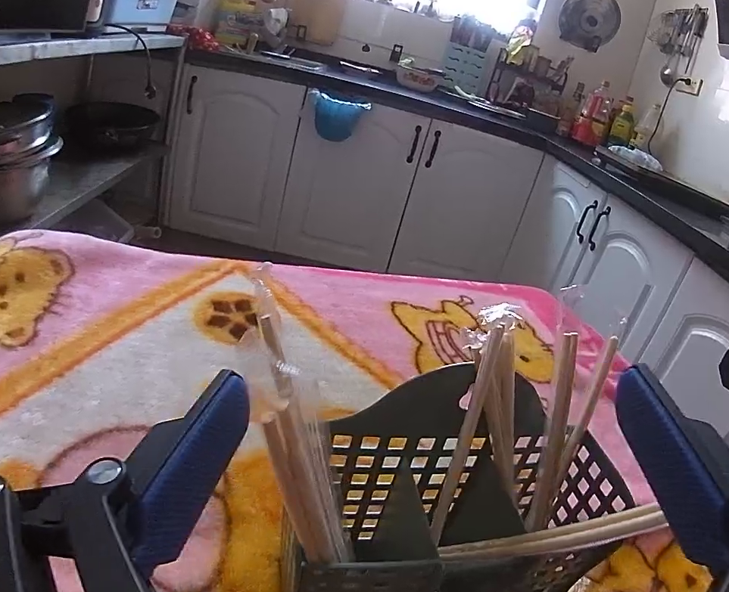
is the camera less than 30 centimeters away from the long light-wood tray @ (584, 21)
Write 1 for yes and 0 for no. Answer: I can't see the long light-wood tray here.
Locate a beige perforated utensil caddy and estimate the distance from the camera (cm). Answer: I can't see the beige perforated utensil caddy here.
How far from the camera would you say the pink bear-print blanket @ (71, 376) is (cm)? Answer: ~33.7 centimeters
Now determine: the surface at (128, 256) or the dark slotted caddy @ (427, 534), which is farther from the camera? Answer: The surface at (128, 256)
